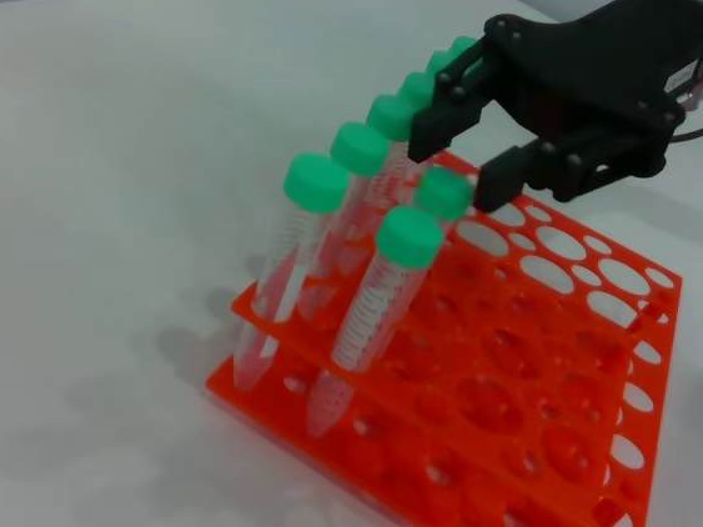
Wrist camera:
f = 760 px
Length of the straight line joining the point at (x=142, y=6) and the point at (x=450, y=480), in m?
0.431

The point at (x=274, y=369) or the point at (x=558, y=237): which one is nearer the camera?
point at (x=274, y=369)

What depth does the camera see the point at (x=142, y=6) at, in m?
0.576

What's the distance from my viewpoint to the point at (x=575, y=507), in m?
0.282

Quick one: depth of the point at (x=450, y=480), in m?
0.321

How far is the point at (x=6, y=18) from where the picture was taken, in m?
0.495

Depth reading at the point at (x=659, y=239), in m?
0.581

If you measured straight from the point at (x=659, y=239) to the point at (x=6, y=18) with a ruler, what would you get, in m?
0.483

